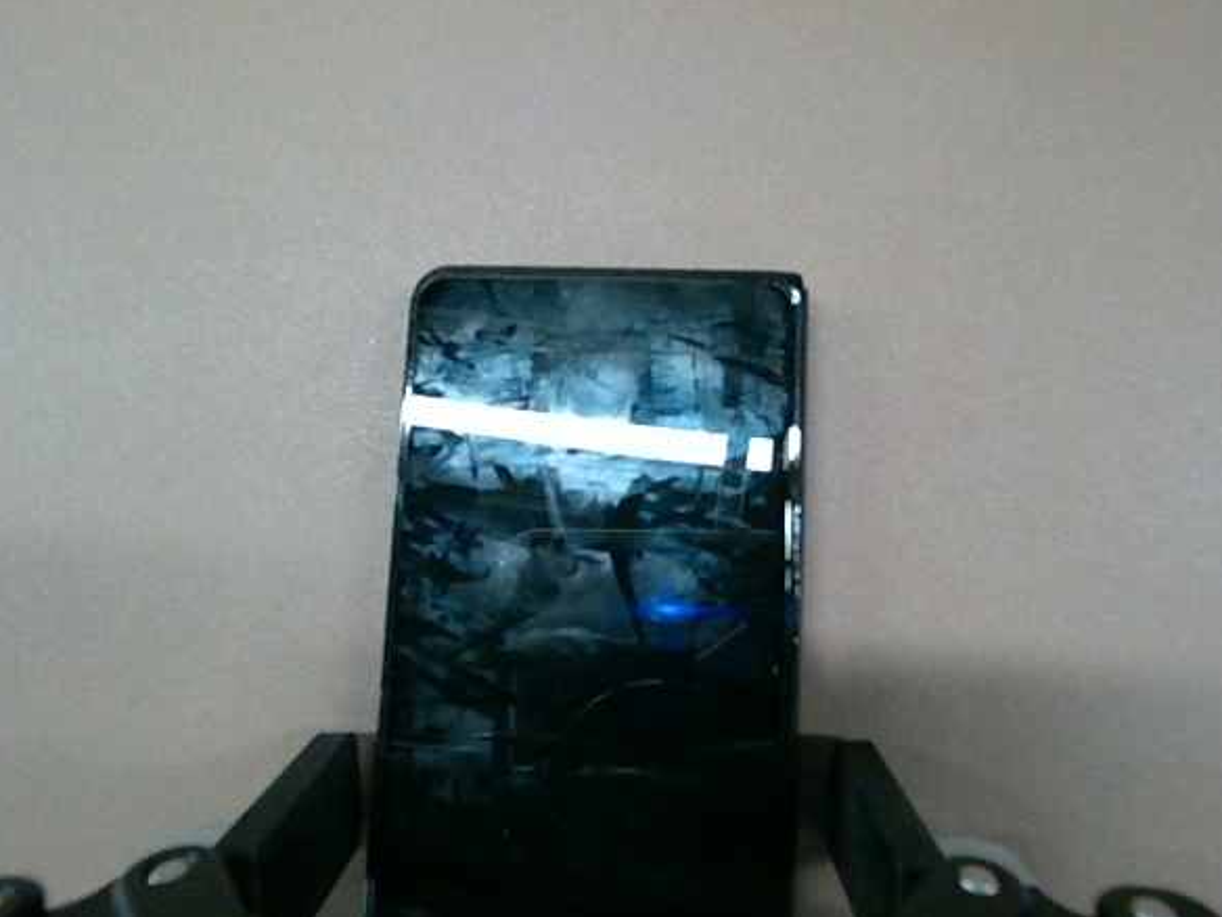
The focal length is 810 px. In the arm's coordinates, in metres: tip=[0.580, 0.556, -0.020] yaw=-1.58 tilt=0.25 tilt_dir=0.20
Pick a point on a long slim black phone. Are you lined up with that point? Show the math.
Long slim black phone: at (582, 786)
Where the gripper would land: (602, 758)
Error right in the picture ~ 0.000 m
Error up in the picture ~ 0.002 m
Picture right, in the arm's axes = (cos(yaw), sin(yaw)) = (cos(-1.58), sin(-1.58)) = (-0.009, -1.000)
Picture up, in the arm's axes = (-sin(yaw), cos(yaw)) = (1.000, -0.009)
Move = error right * picture right + error up * picture up = 0.000 * (-0.009, -1.000) + 0.002 * (1.000, -0.009) = (0.002, 0.000) m
New position = tip + move = (0.580, 0.556) + (0.002, 0.000) = (0.582, 0.556) m
Distance to move = sqrt(0.002**2 + 0.000**2) = 0.002 m
Lined up (within 0.02 m)? 0.002 < 0.02, so yes
